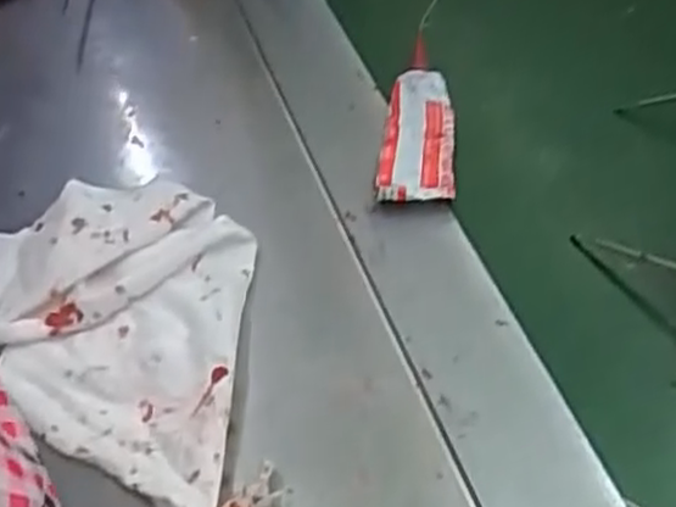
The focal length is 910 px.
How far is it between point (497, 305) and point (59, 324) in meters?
0.187

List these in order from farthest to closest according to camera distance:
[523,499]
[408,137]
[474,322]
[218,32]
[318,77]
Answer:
[218,32], [318,77], [408,137], [474,322], [523,499]

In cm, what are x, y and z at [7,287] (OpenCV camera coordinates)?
(-14.9, 1.5, 41.5)

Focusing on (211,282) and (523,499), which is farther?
(211,282)

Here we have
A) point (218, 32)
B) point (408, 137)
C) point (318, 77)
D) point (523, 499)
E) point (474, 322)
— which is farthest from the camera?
point (218, 32)

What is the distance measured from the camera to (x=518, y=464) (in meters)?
0.339

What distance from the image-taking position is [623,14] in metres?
0.533

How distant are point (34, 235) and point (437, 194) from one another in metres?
0.189

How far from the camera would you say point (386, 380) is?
1.204 feet

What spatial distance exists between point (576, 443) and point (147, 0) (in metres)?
0.384

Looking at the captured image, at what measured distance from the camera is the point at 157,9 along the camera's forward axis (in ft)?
1.843

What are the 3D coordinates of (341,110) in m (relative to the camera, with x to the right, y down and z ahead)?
(0.002, -0.075, 0.478)

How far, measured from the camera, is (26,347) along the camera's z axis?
1.280 ft

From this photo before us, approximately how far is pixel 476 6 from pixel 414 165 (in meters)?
0.135

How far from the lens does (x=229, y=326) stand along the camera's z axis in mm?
381

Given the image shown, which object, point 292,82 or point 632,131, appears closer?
point 632,131

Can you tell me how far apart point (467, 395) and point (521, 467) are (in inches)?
1.45

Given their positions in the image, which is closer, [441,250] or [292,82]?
[441,250]

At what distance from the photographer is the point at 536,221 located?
42.4cm

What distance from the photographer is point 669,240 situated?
41.0cm

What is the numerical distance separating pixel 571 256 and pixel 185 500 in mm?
199

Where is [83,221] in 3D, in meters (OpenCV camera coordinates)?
(-0.114, -0.014, 0.409)

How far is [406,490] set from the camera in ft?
1.099
